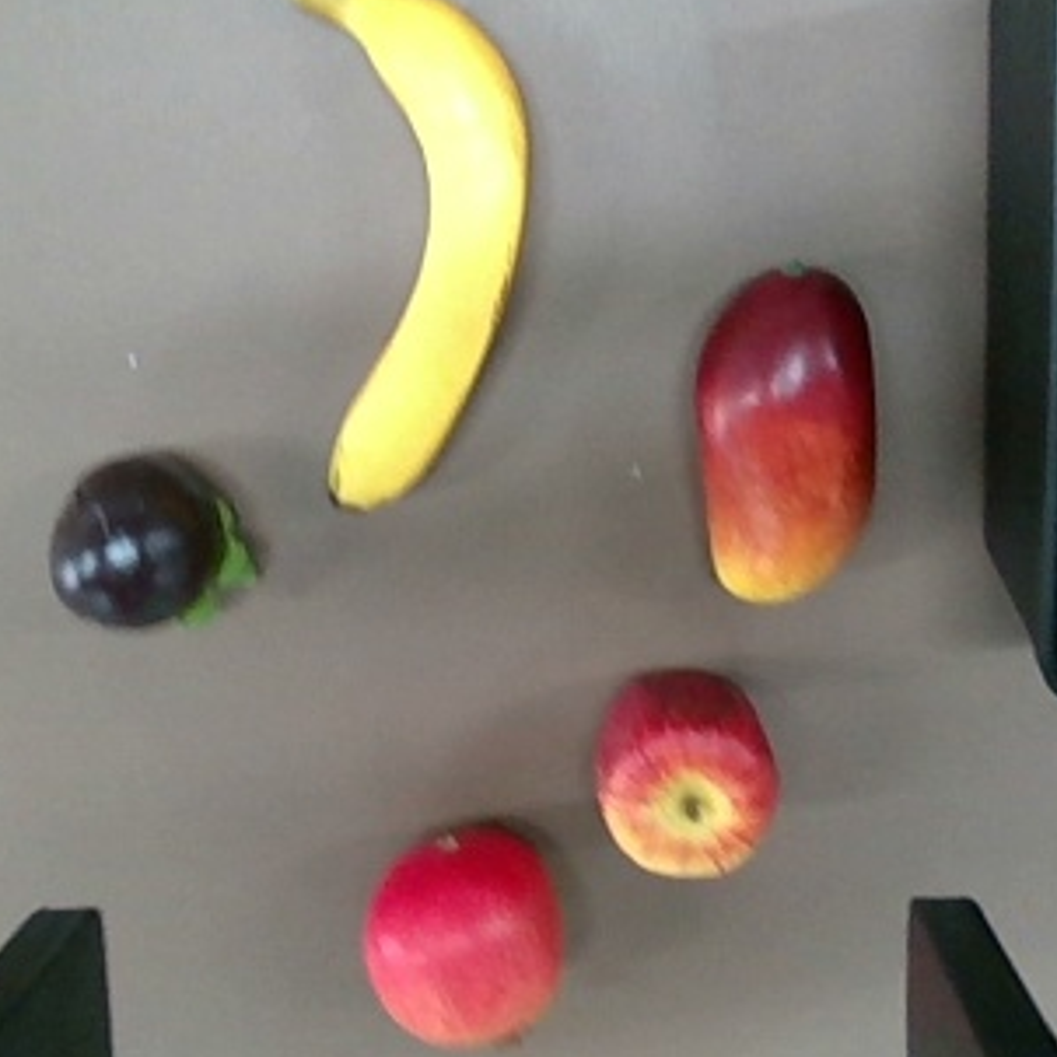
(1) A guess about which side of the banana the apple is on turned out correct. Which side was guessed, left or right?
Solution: Right
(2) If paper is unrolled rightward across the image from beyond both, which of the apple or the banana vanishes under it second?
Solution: The apple
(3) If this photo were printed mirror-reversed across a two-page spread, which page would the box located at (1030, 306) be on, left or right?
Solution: Left
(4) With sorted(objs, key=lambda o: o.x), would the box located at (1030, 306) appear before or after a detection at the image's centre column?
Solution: After
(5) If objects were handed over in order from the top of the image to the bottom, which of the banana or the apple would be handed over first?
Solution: The banana
